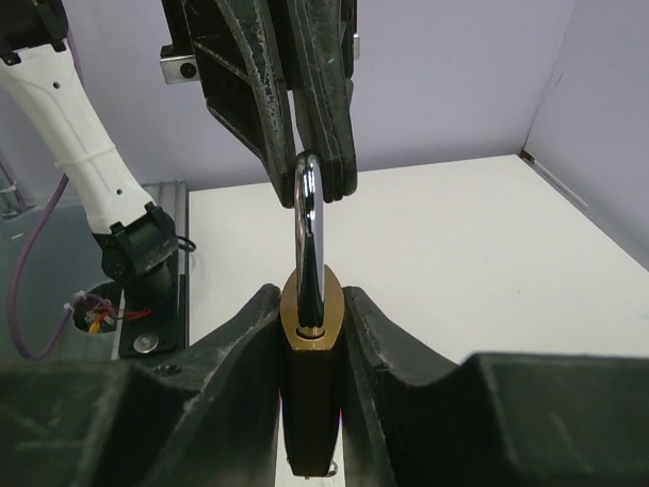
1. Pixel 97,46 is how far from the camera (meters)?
Roughly 0.628m.
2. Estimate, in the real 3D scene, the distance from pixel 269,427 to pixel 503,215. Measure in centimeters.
Roughly 74.2cm.
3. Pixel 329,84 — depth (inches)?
Roughly 4.2in.
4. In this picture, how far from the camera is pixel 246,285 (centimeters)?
Roughly 61.5cm.
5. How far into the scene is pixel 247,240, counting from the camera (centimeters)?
Roughly 69.0cm.
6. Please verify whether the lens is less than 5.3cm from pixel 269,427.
No.
